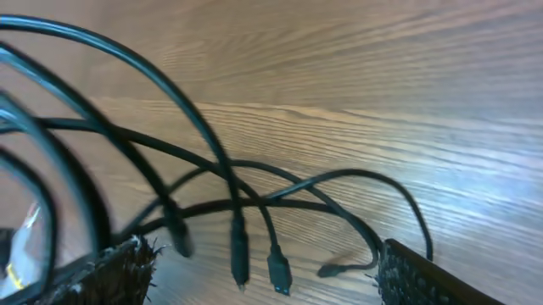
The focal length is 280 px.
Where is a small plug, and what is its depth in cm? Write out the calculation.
Location: (331, 269)
Edge pixels: (317, 271), (344, 271)
Size in pixels = 344 - 317 = 27 px
Physical size ~ 2.9 cm
Distance = focal length * physical size / size in pixels = 280 * 2.9 / 27 = 30.1 cm
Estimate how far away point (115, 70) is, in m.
0.684
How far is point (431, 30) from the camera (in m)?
0.295
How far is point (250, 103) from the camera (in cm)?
40.9
